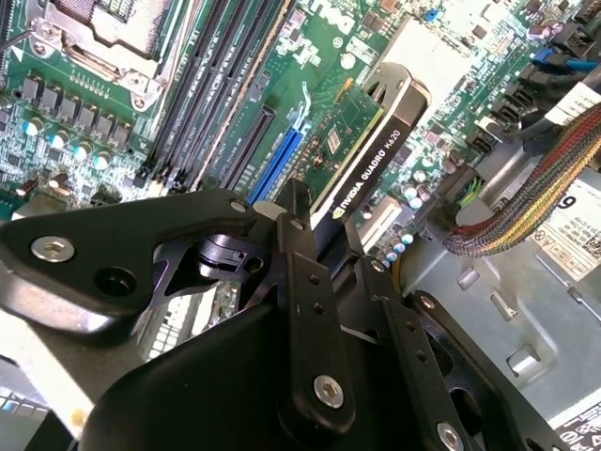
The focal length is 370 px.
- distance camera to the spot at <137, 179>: 9.2 inches
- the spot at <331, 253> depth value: 5.5 inches
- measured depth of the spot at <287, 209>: 5.3 inches
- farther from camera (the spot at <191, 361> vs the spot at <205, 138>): the spot at <205, 138>
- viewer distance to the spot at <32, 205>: 9.2 inches
